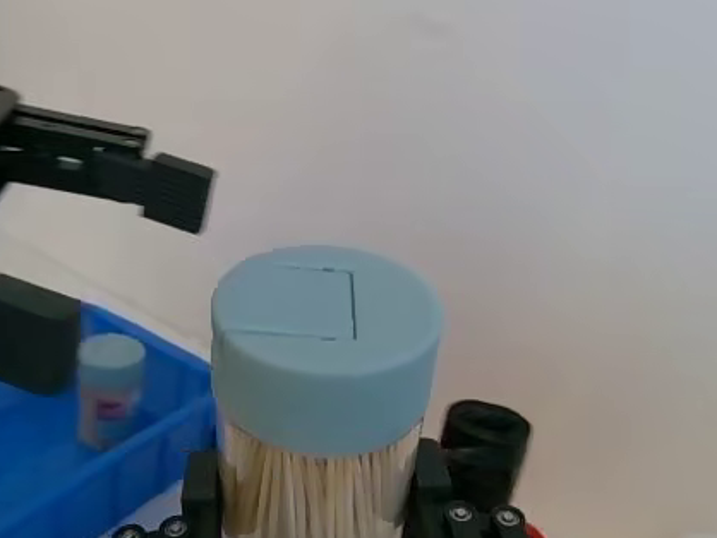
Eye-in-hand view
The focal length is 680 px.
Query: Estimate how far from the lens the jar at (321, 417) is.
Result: 11.7 centimeters
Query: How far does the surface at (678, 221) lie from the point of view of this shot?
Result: 43.6 centimeters
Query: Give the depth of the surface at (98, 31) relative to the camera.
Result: 64.4 centimeters
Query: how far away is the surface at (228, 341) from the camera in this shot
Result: 11.9 centimeters
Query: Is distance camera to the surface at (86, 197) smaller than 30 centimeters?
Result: No
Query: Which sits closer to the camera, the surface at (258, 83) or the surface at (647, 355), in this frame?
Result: The surface at (647, 355)
